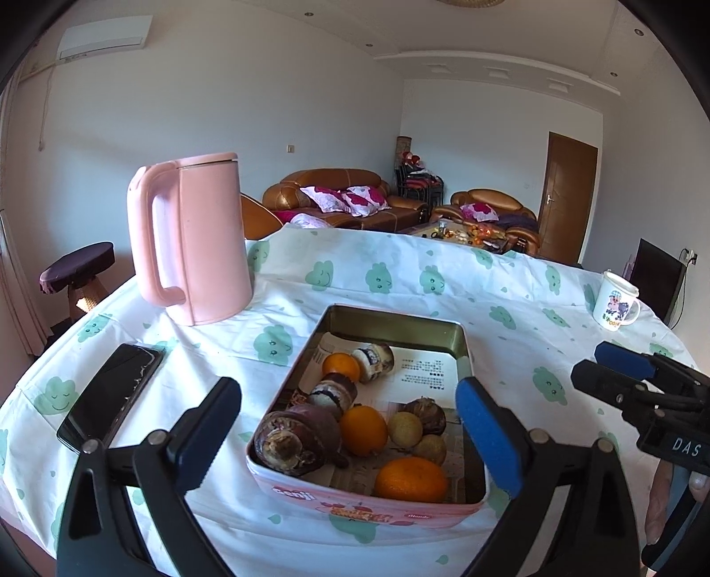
Checking the surface at (143, 370) against the surface at (457, 176), the one with less depth is the surface at (143, 370).
Measured in 3D, the distance from the surface at (329, 193) to the surface at (519, 413) is 8.6 feet.
Between the surface at (344, 176) and the surface at (519, 413), the nearer to the camera turns out to be the surface at (519, 413).
The surface at (457, 176) lies at a distance from the surface at (344, 176) of about 6.9 feet.
The range from the camera to the surface at (239, 109) is 6.3 feet.
The camera depth at the surface at (329, 193) is 8.2 feet.
